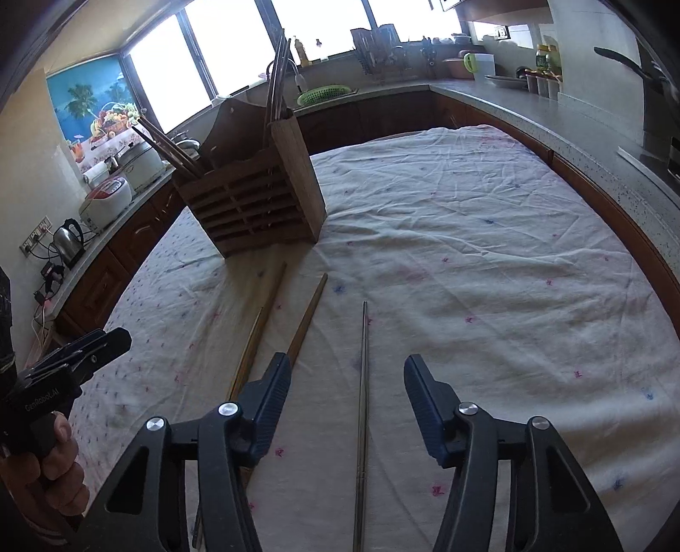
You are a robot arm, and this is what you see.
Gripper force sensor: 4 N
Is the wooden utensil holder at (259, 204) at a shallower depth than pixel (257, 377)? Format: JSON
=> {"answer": false}
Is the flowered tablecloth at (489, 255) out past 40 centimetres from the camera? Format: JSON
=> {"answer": false}
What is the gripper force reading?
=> 4 N.
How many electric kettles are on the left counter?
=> One kettle.
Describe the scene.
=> A black gripper reaches over a cloth-covered surface in a kitchen, with several thin sticks lying in front of it. A slatted holder with more sticks stands farther back, and counters with appliances run around the room beneath bright windows. Part of a hand holding another black device is visible at the left.
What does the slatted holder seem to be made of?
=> Wood.
